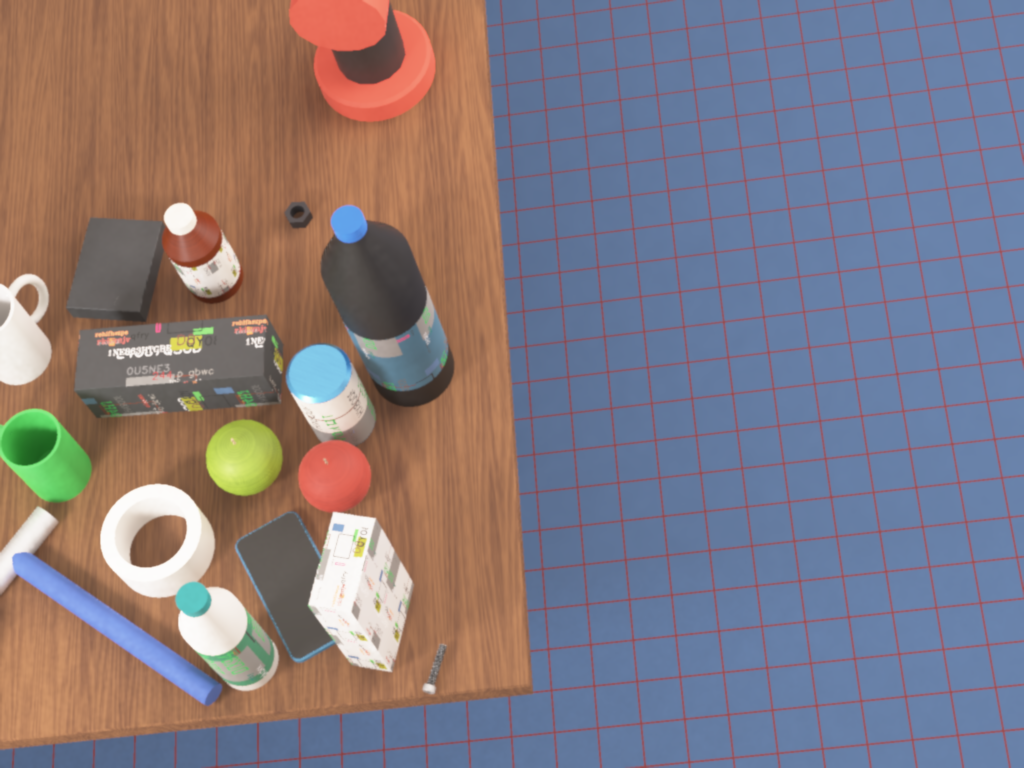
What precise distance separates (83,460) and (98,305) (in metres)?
0.182

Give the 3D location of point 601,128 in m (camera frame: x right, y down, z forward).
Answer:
(0.138, -0.393, 2.962)

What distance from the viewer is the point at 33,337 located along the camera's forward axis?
204.7 centimetres

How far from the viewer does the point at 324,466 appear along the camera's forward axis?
1.911m

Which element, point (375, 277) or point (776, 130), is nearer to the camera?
point (375, 277)

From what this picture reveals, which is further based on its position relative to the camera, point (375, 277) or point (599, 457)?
point (599, 457)

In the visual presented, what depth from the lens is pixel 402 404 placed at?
1997mm

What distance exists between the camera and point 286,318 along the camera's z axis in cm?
206.9

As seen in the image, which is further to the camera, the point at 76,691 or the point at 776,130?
the point at 776,130

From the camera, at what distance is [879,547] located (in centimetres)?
260.9

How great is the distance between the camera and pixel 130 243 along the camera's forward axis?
211.0 centimetres

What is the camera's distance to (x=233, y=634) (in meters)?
1.776

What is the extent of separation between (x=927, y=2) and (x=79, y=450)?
63.15 inches

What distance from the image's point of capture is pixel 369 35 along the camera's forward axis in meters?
2.028

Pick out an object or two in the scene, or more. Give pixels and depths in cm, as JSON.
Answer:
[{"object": "bottle", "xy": [386, 309], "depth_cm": 181.2}, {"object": "hammer", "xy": [96, 610], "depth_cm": 192.7}]

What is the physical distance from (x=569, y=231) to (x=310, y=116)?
0.784m

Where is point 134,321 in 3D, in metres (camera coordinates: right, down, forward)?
(-0.411, -0.068, 2.096)

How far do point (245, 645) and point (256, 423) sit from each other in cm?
25.3
